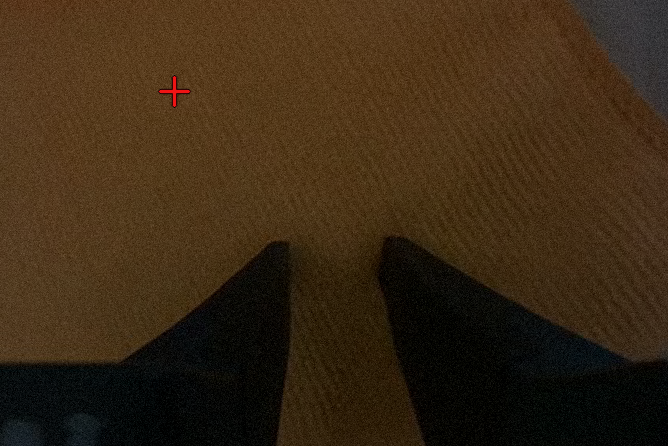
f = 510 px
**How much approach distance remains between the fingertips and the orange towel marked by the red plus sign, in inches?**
around 1.1 in

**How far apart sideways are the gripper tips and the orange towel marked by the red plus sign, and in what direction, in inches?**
1.5 in left

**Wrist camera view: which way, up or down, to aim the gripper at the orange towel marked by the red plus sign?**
up

